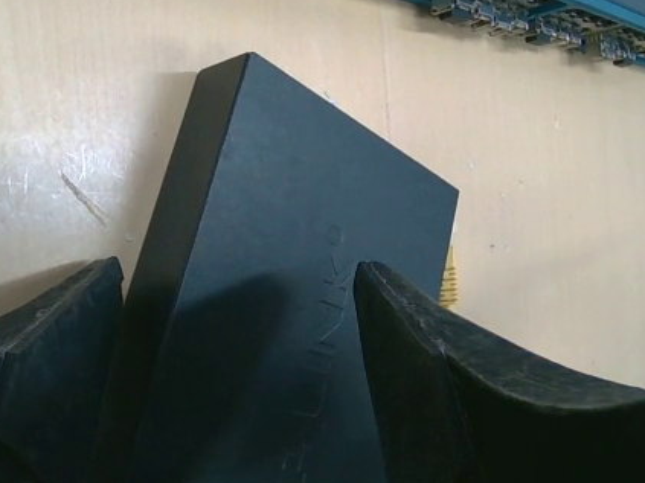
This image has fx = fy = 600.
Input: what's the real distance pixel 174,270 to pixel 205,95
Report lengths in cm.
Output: 4.9 cm
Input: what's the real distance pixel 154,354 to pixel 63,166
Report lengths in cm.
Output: 5.1 cm
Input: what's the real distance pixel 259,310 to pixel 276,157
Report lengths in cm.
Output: 4.0 cm
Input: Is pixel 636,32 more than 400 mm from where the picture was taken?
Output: no
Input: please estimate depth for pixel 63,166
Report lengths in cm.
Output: 13.9 cm
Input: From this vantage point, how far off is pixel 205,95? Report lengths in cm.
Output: 15.6 cm
